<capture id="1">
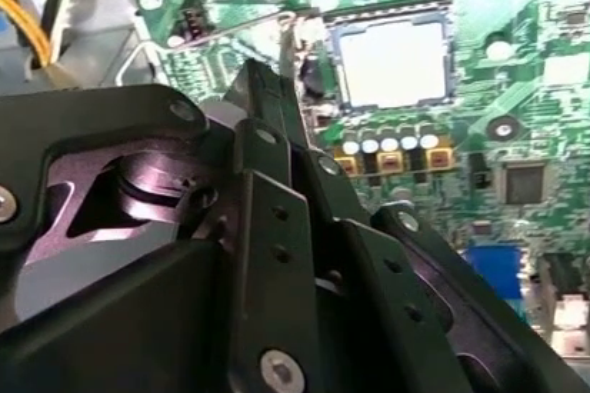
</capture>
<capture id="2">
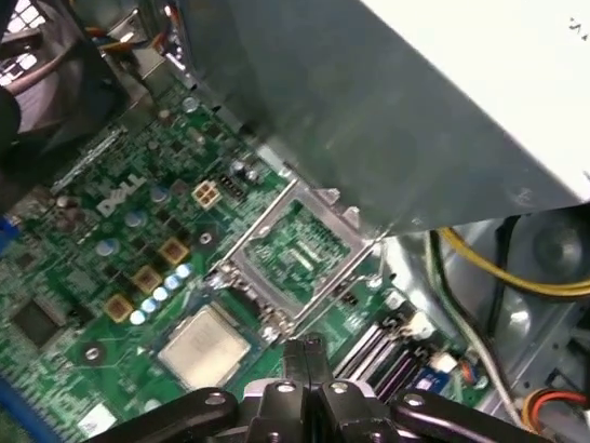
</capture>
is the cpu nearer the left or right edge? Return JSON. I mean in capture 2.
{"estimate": "left"}

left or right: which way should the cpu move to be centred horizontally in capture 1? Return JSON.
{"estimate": "left"}

